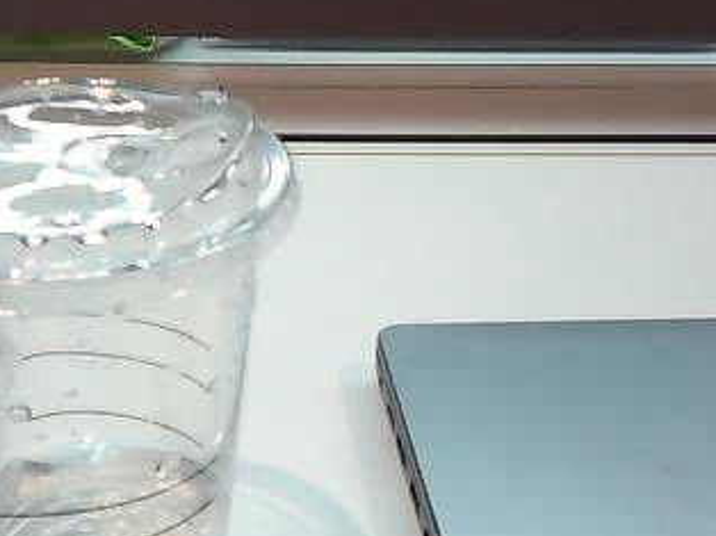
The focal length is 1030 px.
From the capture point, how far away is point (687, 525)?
31.0cm

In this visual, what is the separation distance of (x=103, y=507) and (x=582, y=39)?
58.7 cm

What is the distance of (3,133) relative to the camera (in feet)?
0.664

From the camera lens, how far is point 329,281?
457 mm

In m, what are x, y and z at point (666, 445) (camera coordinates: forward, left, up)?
(0.342, -0.097, -0.056)

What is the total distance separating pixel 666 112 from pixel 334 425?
386mm

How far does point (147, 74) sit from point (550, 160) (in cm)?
26.6

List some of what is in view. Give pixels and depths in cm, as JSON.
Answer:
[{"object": "coffee cup", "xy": [64, 393], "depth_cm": 19.4}, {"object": "laptop", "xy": [692, 507], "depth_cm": 31.7}]

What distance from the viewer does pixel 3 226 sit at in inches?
7.04

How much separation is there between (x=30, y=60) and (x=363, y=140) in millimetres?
247

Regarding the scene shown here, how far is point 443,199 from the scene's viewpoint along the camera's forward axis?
21.20 inches

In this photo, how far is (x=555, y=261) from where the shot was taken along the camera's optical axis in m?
0.490

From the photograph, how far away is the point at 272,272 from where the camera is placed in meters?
0.461

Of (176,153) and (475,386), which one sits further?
(475,386)

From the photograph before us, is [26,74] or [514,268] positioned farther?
[26,74]

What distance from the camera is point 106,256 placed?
0.176 metres

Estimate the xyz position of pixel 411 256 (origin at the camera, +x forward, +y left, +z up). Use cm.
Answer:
(48.4, -2.4, 0.5)

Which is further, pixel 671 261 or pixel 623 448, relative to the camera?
pixel 671 261
